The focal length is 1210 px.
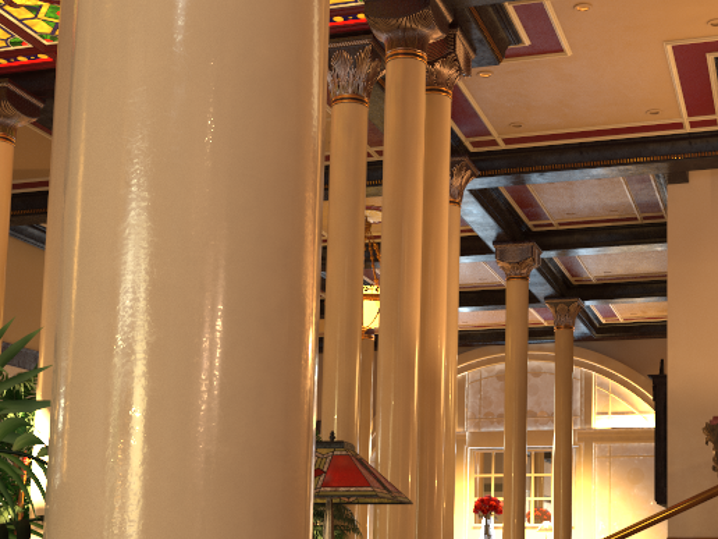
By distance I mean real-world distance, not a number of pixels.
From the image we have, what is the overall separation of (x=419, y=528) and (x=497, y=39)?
4.78 metres

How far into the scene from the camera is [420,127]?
35.0 feet

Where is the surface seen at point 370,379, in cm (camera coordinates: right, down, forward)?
(29, 215, 2354)

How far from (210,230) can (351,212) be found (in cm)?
1001

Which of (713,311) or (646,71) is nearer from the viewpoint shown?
(646,71)

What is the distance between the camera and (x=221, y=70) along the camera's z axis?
1.59m

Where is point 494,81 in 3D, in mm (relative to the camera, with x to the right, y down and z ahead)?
(1473, -2021, 13458)

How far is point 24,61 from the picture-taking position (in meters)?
13.3

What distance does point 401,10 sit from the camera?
1073 cm

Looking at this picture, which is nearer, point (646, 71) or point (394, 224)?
point (394, 224)

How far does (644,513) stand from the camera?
25494mm

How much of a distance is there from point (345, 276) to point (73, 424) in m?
9.87

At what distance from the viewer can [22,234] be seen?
19301mm

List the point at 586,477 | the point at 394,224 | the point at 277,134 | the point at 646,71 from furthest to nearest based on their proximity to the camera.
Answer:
the point at 586,477, the point at 646,71, the point at 394,224, the point at 277,134

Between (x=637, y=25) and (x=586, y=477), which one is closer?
(x=637, y=25)

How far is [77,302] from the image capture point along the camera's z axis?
157cm

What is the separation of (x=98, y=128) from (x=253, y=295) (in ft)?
0.98

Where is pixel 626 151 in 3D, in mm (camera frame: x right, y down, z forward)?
(3310, -1448, 15057)

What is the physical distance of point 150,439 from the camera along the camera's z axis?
1474 millimetres

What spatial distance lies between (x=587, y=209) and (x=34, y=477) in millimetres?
16570

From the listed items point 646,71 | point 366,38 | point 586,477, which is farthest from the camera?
point 586,477

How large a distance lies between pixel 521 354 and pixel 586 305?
629cm

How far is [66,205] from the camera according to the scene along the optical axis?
165cm
